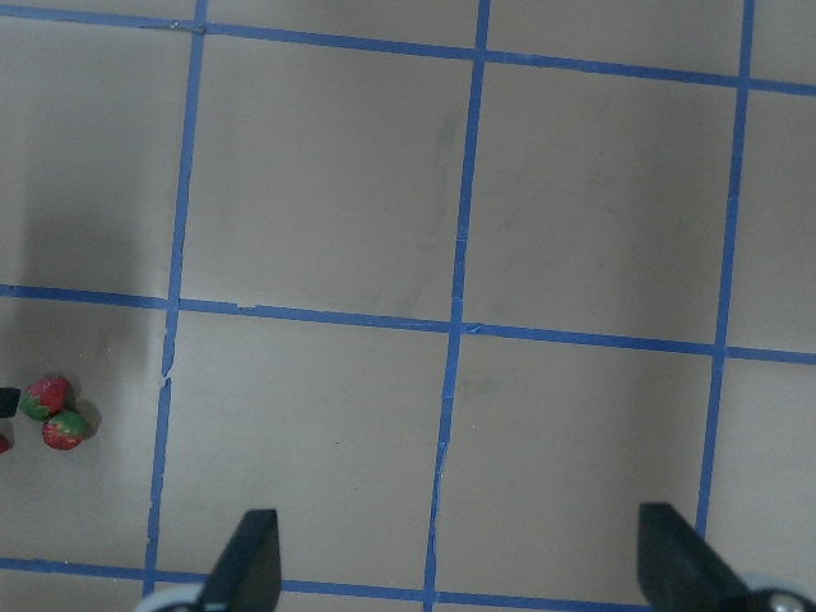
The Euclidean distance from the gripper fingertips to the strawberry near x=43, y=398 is 45 cm.
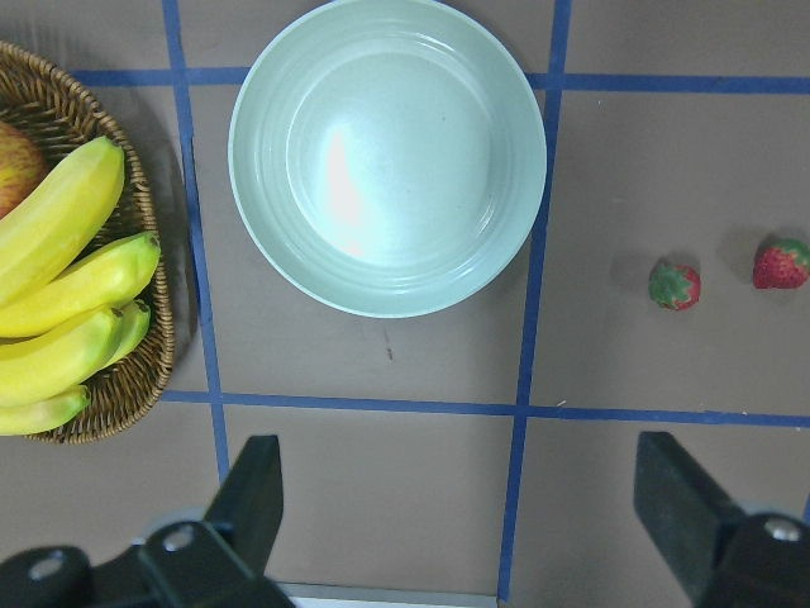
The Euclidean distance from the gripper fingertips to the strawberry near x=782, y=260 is 32 cm.
